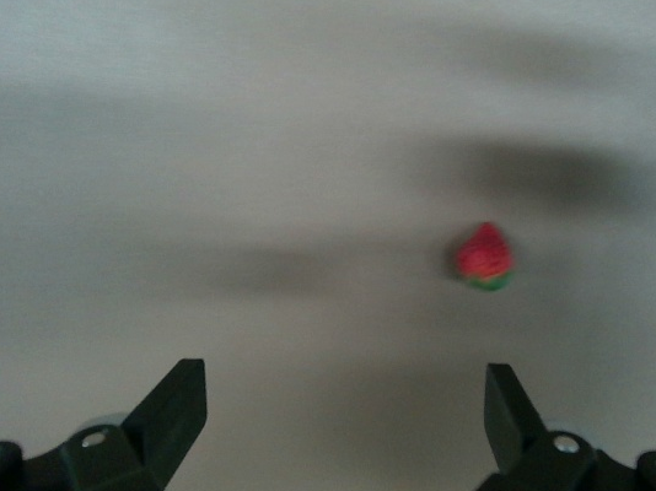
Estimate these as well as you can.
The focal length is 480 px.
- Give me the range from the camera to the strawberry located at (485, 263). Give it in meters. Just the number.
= 0.27
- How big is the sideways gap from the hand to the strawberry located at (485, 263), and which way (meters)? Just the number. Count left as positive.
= -0.07
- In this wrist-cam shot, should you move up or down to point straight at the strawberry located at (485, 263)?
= up
